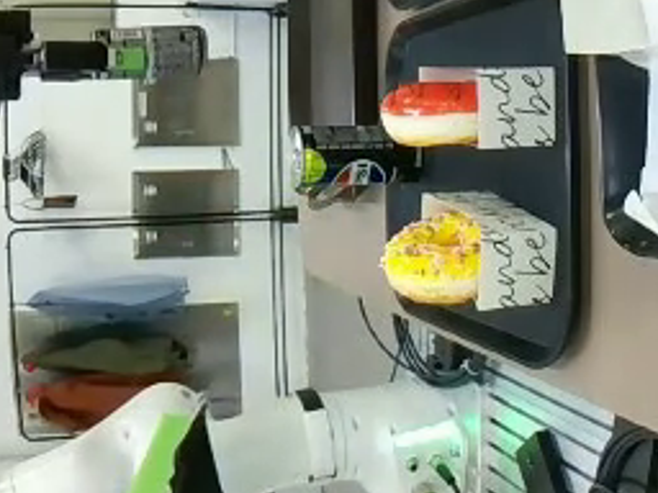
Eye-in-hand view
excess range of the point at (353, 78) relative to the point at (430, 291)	13.1 inches
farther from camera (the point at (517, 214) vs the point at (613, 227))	The point at (517, 214)
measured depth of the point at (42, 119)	122.5 inches
